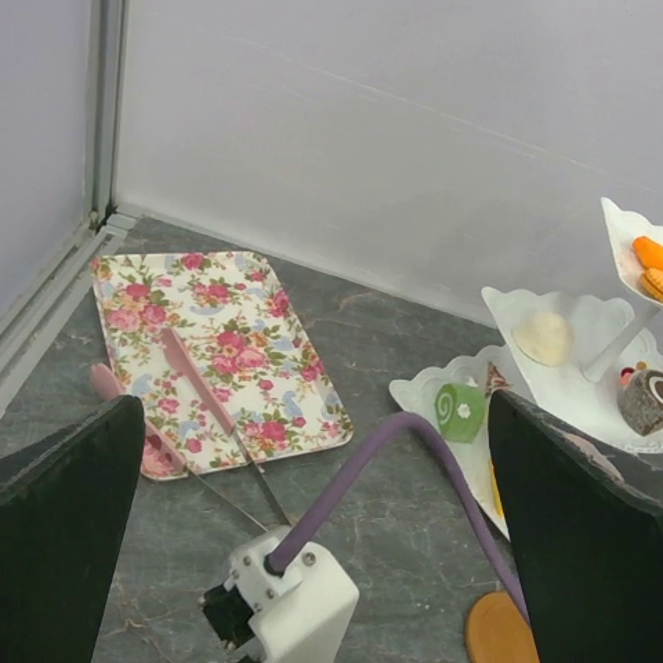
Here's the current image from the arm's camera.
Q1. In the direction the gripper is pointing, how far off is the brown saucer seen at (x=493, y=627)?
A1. 4.5 centimetres

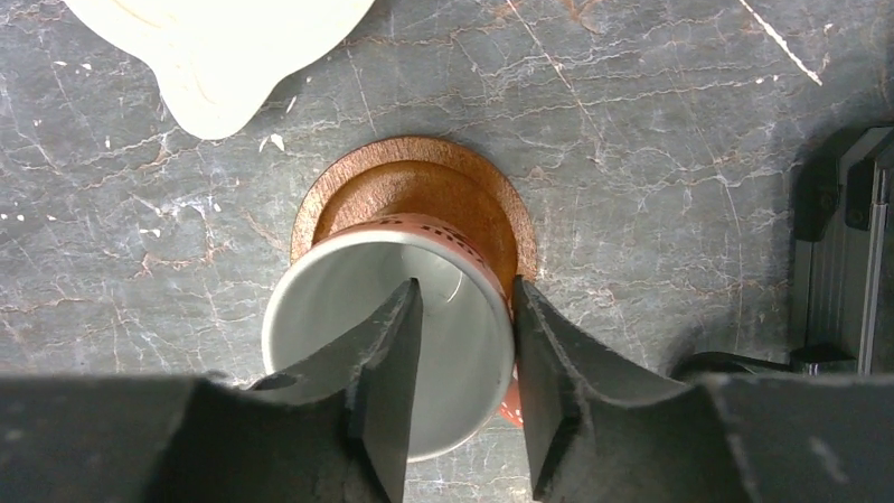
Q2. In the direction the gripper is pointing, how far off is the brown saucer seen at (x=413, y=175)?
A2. 6.9 centimetres

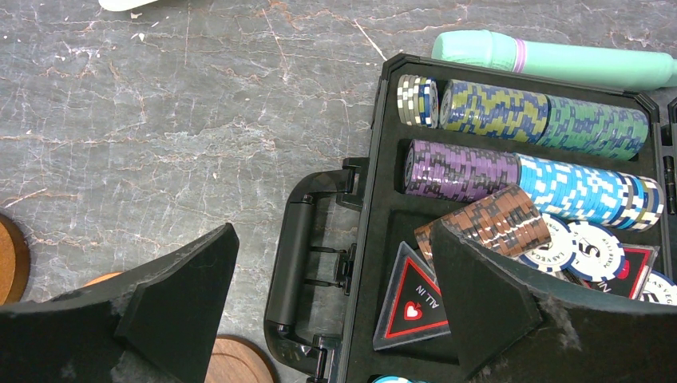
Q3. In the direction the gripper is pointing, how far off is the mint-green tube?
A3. 18.3 centimetres

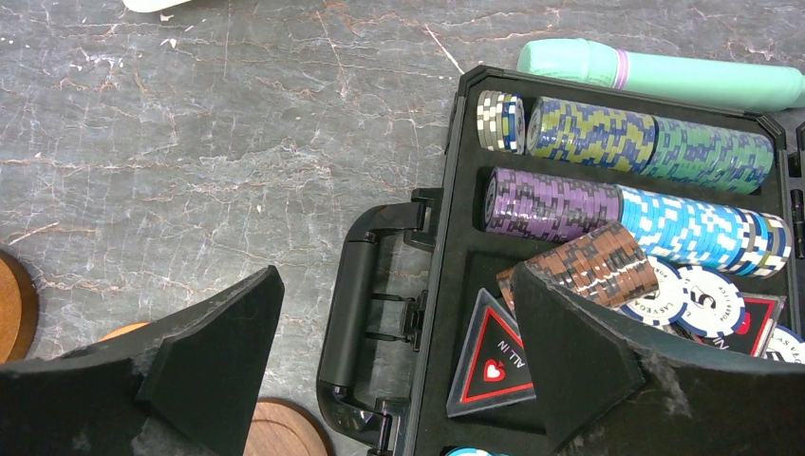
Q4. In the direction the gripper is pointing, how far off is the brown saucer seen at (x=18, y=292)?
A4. 5.2 centimetres

